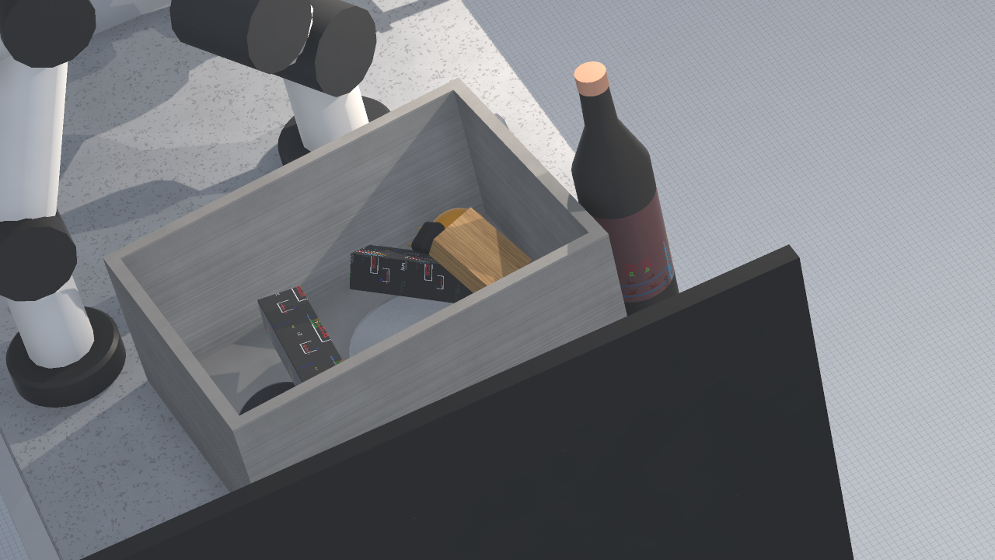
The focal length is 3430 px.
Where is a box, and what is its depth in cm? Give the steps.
Position in the image: (298, 334)
Endpoints: (273, 345), (319, 320)
Span in pixels = sqrt((319 - 273)**2 + (345 - 320)**2) = 52 px
Actual span ~ 4.9 cm
Depth = focal length * actual span / span in pixels = 3430 * 4.9 / 52 = 323.2 cm
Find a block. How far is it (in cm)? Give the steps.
Position in the image: (476, 252)
Endpoints: (446, 228), (503, 276)
Span in pixels = sqrt((503 - 446)**2 + (276 - 228)**2) = 75 px
Actual span ~ 7.3 cm
Depth = focal length * actual span / span in pixels = 3430 * 7.3 / 75 = 333.9 cm
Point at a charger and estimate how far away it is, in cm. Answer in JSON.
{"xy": [426, 236], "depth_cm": 337.8}
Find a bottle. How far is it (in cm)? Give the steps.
Position in the image: (622, 194)
Endpoints: (576, 195), (654, 178)
Span in pixels = sqrt((654 - 576)**2 + (195 - 178)**2) = 80 px
Actual span ~ 7.5 cm
Depth = focal length * actual span / span in pixels = 3430 * 7.5 / 80 = 321.6 cm
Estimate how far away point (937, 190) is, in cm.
472.8
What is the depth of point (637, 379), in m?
2.96
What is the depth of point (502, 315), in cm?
320.4
